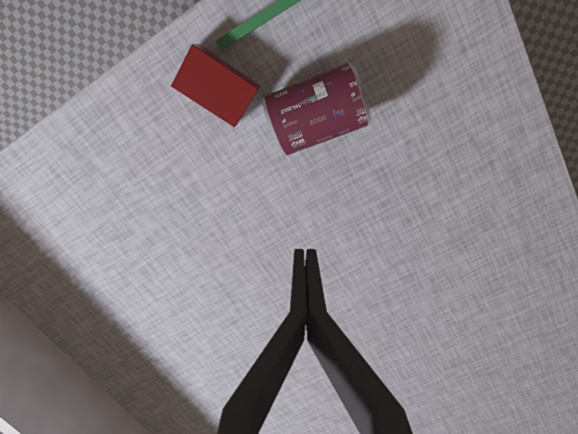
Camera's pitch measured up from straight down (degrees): 24°
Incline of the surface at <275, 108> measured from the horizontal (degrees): 37°
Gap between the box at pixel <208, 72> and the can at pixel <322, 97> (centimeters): 1 centimeter
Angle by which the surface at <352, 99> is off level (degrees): 6°
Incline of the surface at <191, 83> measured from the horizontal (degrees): 0°
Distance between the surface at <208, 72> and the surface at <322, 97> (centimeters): 14 centimeters
